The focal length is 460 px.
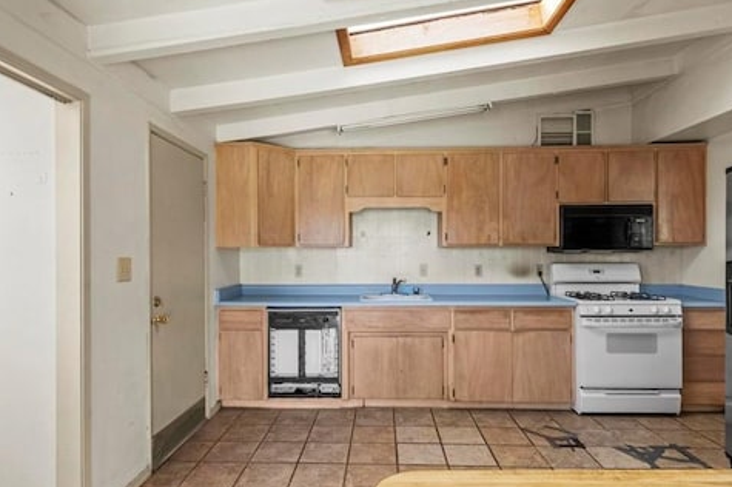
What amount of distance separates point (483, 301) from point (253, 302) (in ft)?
6.44

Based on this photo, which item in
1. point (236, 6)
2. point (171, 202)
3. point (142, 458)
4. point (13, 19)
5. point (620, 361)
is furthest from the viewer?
point (620, 361)

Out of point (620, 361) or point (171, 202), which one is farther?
point (620, 361)

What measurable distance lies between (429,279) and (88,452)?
302cm

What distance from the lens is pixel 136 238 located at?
2.54m

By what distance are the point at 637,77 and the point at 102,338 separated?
4.09 meters

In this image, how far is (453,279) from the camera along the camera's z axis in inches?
171

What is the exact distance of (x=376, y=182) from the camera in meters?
4.07

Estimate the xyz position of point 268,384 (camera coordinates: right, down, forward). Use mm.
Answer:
(-813, 1179, 3757)

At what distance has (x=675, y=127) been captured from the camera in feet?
12.2

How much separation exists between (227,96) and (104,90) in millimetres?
859

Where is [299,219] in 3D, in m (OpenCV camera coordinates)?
(-0.60, -0.21, 4.08)

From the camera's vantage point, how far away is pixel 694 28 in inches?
112

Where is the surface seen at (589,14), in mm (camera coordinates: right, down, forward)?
(1308, -1340, 2740)

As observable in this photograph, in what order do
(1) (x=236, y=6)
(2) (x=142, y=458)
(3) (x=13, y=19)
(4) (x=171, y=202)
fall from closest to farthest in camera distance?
(3) (x=13, y=19)
(1) (x=236, y=6)
(2) (x=142, y=458)
(4) (x=171, y=202)

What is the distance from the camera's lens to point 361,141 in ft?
14.3

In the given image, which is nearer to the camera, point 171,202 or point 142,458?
point 142,458

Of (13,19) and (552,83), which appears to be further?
(552,83)

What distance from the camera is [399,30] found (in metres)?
2.90

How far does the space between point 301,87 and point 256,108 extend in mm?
702

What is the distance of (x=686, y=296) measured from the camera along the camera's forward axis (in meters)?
4.15

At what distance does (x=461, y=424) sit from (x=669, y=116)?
9.85ft

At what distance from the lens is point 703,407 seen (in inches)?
144
